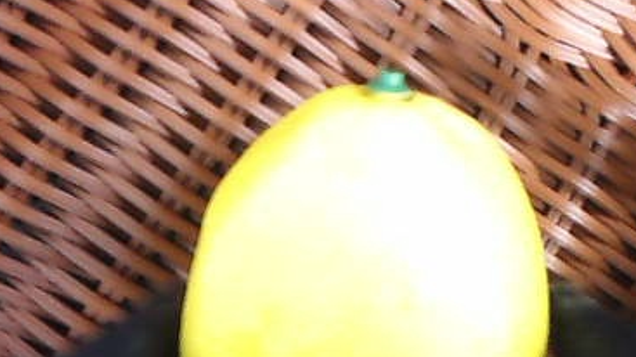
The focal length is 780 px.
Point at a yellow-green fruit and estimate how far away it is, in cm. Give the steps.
Position in the image: (363, 333)
Opposite edges: (184, 315), (546, 315)
Span in pixels = 546 - 184 = 362 px
Real span ≈ 5.1 cm
Depth = focal length · real span / span in pixels = 780 · 5.1 / 362 = 11.0 cm
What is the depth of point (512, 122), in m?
0.155
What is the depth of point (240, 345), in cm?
10.5
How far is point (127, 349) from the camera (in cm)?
10.5
